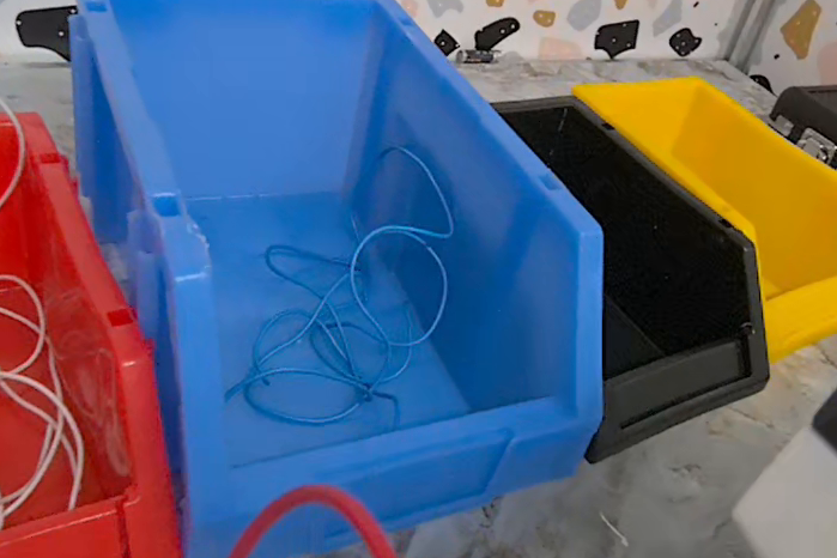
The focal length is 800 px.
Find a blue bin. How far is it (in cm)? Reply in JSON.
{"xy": [250, 96], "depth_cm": 40.1}
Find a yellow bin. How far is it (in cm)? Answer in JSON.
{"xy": [801, 210], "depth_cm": 48.0}
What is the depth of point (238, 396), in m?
0.335
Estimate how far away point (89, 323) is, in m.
0.259
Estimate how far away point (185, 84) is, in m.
0.379
